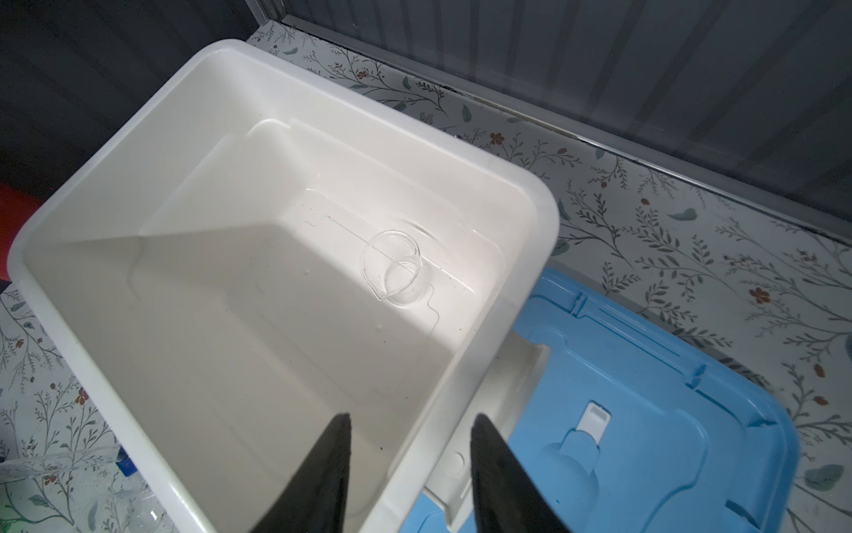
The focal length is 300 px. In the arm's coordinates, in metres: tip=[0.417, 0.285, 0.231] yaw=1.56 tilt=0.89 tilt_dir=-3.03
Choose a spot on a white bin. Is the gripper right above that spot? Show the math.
White bin: at (520, 184)
Spot straight below the gripper: (422, 421)
Error right in the image ≈ 0.059 m
Error up in the image ≈ 0.111 m
Image right, in the arm's axes = (cos(yaw), sin(yaw)) = (cos(1.56), sin(1.56)) = (0.011, 1.000)
Image up, in the arm's axes = (-sin(yaw), cos(yaw)) = (-1.000, 0.011)
Move = error right * image right + error up * image up = 0.059 * (0.011, 1.000) + 0.111 * (-1.000, 0.011) = (-0.110, 0.060) m
Goal = tip + move = (0.417, 0.285) + (-0.110, 0.060) = (0.307, 0.345) m
Length of the move = sqrt((-0.110)^2 + 0.060^2) = 0.125 m
Lined up (within 0.02 m)? 0.125 >= 0.02, so no
